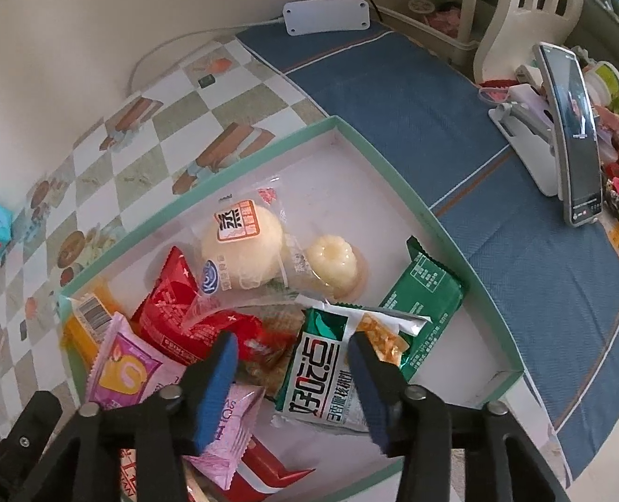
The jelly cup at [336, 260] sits 15.9 cm from the camera.
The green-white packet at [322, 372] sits 12.5 cm from the camera.
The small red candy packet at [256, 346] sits 15.2 cm from the camera.
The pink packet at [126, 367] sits 11.8 cm from the camera.
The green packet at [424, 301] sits 15.5 cm from the camera.
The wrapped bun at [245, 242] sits 15.7 cm from the camera.
